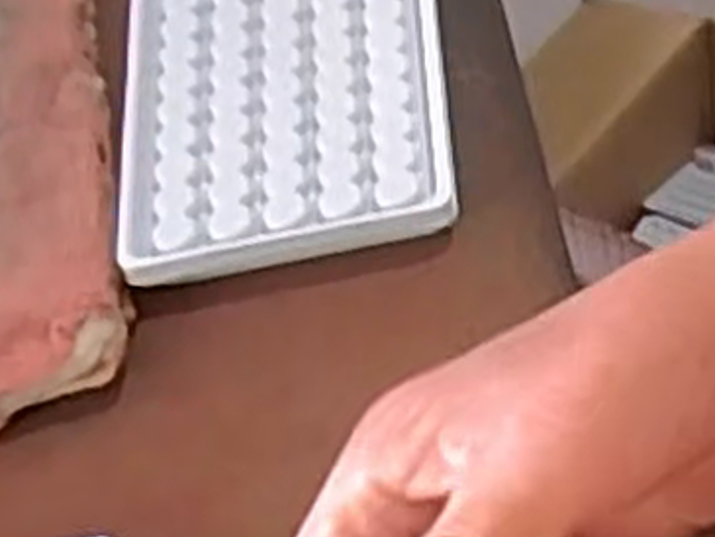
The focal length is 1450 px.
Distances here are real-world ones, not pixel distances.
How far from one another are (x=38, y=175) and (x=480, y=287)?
0.139m

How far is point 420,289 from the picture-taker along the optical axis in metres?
0.400

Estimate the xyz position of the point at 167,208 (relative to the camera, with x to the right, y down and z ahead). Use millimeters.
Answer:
(-52, -17, 426)

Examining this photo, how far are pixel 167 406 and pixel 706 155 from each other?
91.6 cm

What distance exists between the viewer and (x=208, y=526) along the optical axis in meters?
0.371

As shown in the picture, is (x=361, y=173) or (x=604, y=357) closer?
(x=604, y=357)

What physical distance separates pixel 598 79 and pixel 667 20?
0.074m

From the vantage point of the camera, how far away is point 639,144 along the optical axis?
3.913ft

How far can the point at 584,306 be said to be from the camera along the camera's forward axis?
0.888ft

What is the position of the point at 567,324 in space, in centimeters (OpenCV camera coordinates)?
(3.9, 1.0, 26.8)

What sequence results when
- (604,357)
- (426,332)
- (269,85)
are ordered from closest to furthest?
(604,357), (426,332), (269,85)

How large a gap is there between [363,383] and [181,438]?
50 mm

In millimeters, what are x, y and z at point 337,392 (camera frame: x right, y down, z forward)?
(-5, 33, 386)

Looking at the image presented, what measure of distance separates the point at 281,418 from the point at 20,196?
4.35 inches

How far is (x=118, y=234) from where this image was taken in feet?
1.390

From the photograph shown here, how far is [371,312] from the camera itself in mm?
400

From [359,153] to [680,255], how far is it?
0.162 m

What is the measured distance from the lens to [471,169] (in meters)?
0.414

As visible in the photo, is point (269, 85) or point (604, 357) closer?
point (604, 357)

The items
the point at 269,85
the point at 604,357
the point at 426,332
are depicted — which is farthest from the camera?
the point at 269,85

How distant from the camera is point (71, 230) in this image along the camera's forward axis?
0.425 m

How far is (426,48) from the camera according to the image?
1.441 ft
